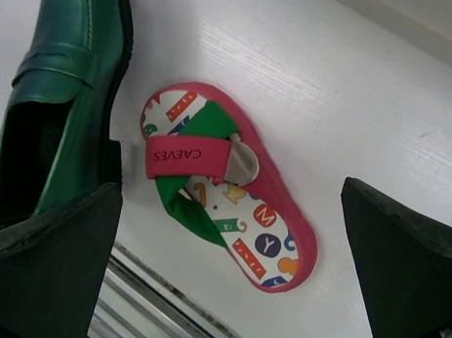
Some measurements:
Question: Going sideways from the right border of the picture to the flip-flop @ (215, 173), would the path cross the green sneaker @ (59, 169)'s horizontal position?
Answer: no

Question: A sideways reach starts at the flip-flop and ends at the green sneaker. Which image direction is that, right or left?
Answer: left

